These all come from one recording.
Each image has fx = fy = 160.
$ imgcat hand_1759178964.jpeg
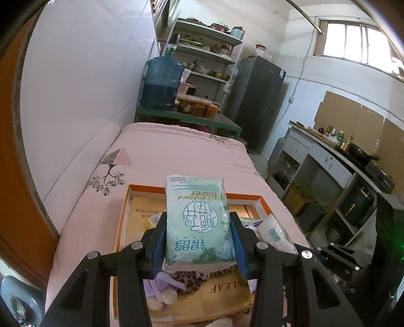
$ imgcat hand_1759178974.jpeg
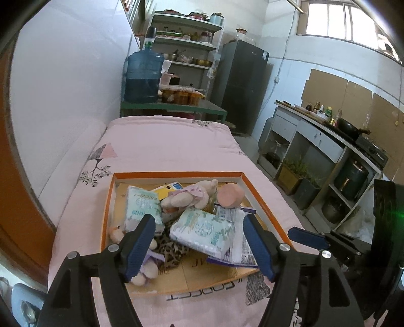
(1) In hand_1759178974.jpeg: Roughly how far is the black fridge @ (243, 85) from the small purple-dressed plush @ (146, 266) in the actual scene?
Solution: 92.0 inches
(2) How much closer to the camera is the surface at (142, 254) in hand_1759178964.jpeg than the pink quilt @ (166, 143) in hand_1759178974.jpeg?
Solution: 16.3 inches
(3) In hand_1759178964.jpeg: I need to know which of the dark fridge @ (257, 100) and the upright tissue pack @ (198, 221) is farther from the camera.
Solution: the dark fridge
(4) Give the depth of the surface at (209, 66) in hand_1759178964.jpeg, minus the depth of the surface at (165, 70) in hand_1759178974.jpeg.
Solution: 28.1 inches
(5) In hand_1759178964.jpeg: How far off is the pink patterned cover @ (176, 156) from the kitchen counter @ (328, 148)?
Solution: 46.0 inches
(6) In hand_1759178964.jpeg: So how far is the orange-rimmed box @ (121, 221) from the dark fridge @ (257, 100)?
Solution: 89.5 inches
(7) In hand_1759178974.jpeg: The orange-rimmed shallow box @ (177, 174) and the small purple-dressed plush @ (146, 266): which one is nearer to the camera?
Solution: the small purple-dressed plush
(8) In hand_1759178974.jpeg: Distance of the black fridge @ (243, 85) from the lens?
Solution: 74.7 inches
